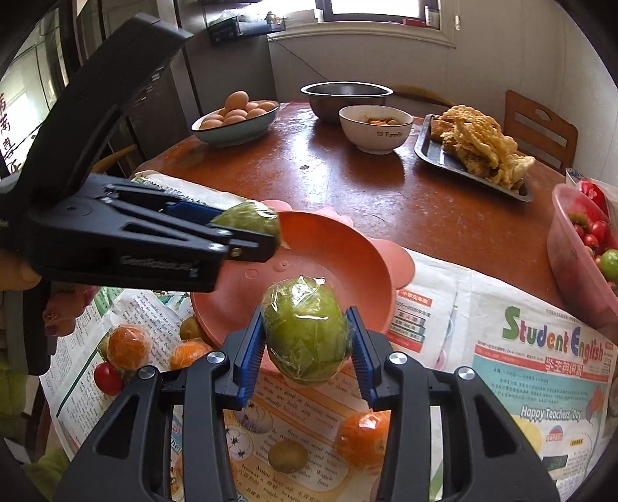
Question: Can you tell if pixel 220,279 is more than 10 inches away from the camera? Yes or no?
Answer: No.

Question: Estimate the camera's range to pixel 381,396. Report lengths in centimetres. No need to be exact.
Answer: 6 centimetres.

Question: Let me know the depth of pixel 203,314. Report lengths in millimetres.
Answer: 156 millimetres.

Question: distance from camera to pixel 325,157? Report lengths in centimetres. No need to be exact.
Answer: 33 centimetres.

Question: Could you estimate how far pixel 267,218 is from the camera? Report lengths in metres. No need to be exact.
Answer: 0.16 metres.

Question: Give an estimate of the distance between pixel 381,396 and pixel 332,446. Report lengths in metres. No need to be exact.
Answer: 0.09 metres.

